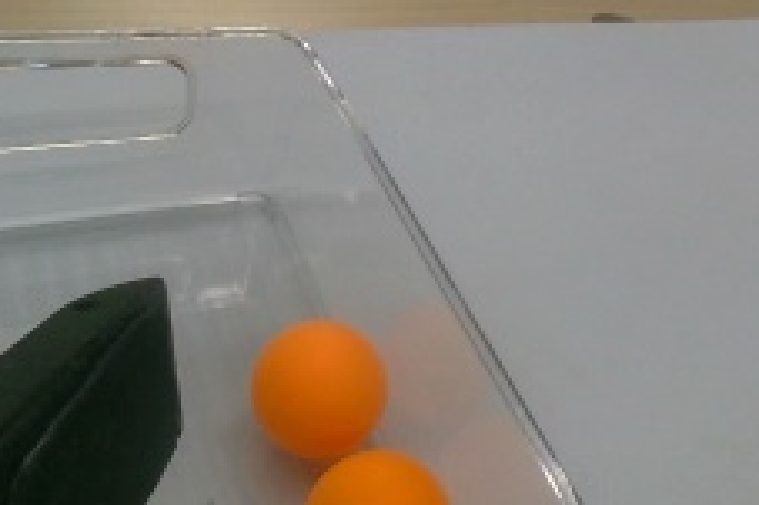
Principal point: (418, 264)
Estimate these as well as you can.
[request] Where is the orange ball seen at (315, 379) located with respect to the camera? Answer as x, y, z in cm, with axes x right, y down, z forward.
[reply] (-2.8, 3.2, 20.0)
